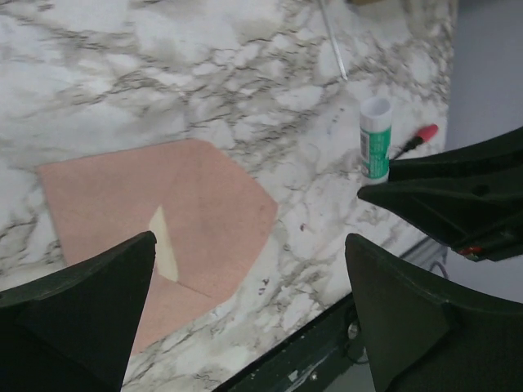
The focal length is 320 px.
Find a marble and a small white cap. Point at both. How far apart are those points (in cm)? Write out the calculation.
Marble: pixel (102, 77), depth ≈ 21.7 cm
Small white cap: pixel (374, 109), depth ≈ 20.5 cm
Gap across the image ≈ 18.4 cm
Depth gap = 21.7 - 20.5 = 1.2 cm
Distance = sqrt(gap across the image^2 + depth gap^2) = sqrt(18.4^2 + 1.2^2) = 18.4 cm
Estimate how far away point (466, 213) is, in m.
0.210
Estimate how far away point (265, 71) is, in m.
0.312
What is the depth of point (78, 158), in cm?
21.5
